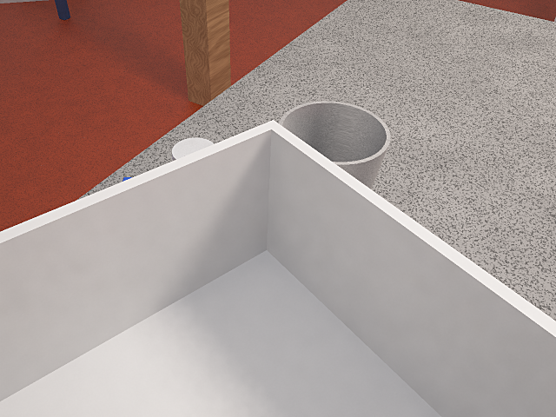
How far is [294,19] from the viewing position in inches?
92.67

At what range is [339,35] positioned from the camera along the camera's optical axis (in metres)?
0.727

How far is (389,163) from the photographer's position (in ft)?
1.653

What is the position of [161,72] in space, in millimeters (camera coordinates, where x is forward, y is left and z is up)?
(1922, 451, 525)

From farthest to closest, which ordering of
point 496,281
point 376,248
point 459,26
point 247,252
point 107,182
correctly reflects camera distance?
point 459,26, point 107,182, point 247,252, point 376,248, point 496,281

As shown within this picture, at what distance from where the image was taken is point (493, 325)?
244 millimetres

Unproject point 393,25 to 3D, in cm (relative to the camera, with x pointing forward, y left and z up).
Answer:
(76.2, -17.6, 28.0)

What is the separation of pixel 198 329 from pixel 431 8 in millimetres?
701

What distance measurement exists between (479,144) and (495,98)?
111 mm

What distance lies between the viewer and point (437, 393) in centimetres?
30.3

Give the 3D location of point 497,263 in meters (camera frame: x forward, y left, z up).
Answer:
(0.410, -0.181, -0.045)

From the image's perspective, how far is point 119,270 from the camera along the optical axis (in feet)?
1.011

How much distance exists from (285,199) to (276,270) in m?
0.069

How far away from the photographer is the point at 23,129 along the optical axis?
160.9 cm

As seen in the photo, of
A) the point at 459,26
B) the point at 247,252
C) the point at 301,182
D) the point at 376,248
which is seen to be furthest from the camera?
the point at 459,26

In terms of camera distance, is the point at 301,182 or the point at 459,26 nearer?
the point at 301,182

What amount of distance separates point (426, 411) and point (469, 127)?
13.88 inches

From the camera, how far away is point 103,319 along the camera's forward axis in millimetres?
324

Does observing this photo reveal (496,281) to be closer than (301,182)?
Yes

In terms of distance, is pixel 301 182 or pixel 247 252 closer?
pixel 301 182

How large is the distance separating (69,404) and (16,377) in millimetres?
36

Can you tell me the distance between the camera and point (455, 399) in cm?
29.1

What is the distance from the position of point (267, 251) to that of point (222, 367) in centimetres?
10.8
